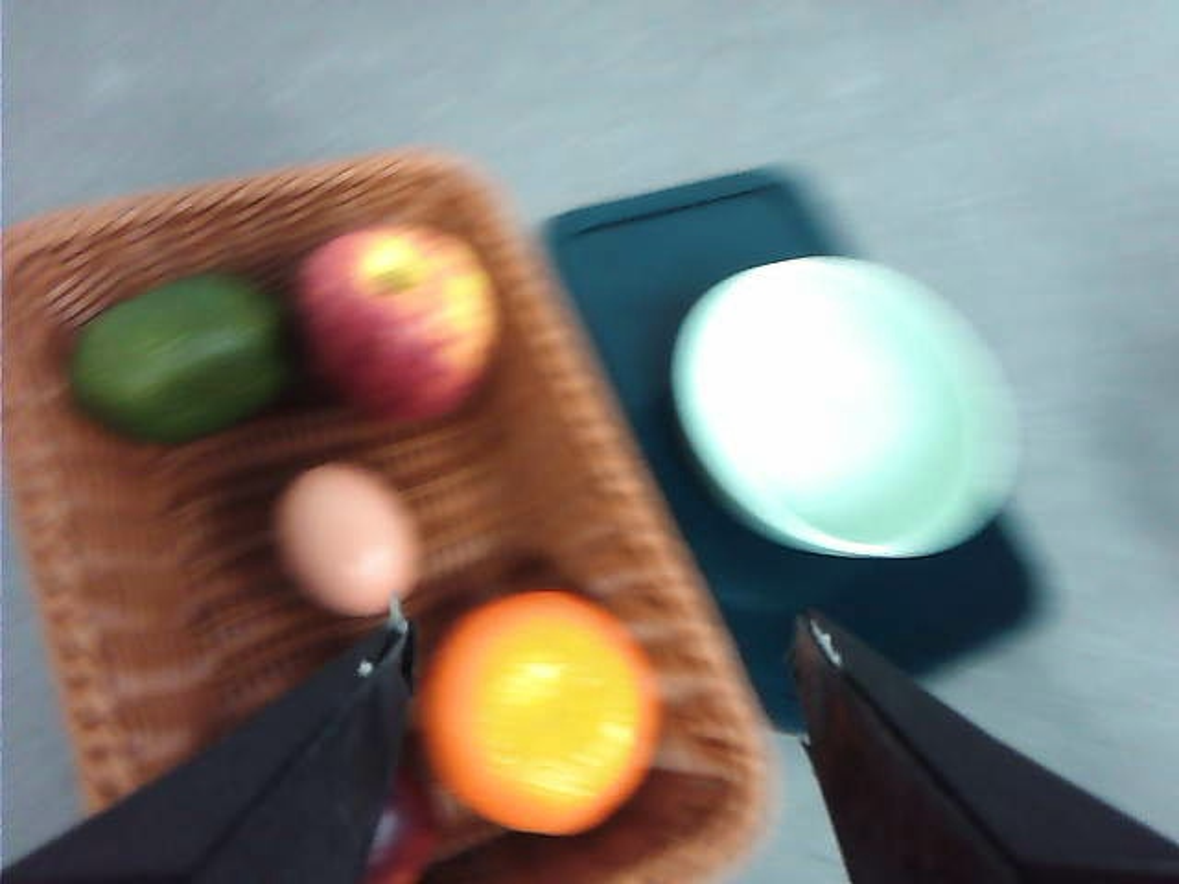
Query: Let me know the depth of the dark green fruit.
Result: Seen from the camera, the dark green fruit lies at a depth of 30.1 cm.
Query: What's the camera depth reading for the red-yellow apple?
Result: The photo places the red-yellow apple at a depth of 30.5 cm.
Query: Would a ruler show the tan egg as wider than 3 cm?
Result: yep
